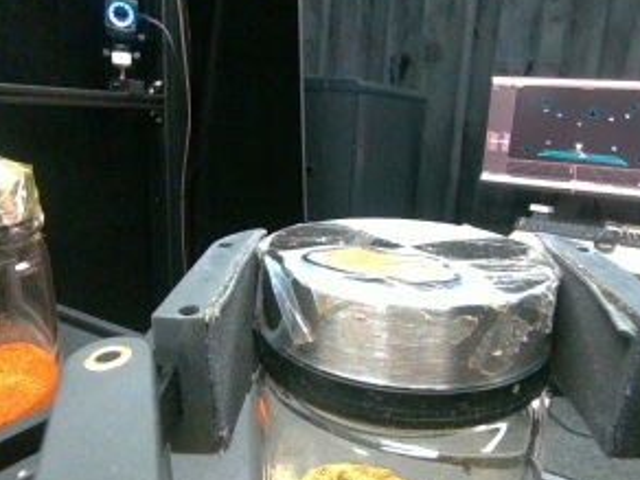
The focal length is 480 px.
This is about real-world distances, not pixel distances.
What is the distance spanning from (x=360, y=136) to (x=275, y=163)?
1.663ft

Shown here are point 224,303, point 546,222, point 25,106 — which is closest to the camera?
point 224,303

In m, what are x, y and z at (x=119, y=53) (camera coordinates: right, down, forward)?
(-0.485, -0.455, 1.188)

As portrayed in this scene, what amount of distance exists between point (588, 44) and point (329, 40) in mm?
1193

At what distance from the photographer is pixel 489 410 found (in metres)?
0.074

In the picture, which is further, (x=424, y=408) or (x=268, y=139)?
(x=268, y=139)

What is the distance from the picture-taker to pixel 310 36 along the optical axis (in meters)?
2.433

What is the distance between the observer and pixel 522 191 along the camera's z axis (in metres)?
2.009

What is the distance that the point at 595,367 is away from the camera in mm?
78

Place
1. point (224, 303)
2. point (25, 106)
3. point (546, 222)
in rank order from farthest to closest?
point (546, 222) → point (25, 106) → point (224, 303)

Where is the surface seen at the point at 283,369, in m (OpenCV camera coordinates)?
(-0.006, 0.021, 0.080)

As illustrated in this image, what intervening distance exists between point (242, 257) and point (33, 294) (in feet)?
0.345

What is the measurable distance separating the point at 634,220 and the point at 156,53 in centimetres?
174.9

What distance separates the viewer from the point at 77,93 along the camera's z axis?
1.118m

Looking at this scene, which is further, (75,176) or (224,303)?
(75,176)

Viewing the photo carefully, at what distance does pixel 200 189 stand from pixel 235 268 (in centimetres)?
133.0

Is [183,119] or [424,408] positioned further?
[183,119]

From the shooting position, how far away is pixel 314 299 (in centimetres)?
7.5

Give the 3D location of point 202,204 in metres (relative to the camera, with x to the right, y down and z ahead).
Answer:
(-0.328, -0.100, 1.380)

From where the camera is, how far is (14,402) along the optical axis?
0.165 m

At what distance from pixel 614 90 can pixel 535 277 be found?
1.950 m

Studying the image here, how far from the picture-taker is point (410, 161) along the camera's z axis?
2149 mm

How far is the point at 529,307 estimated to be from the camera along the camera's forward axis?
0.243 feet
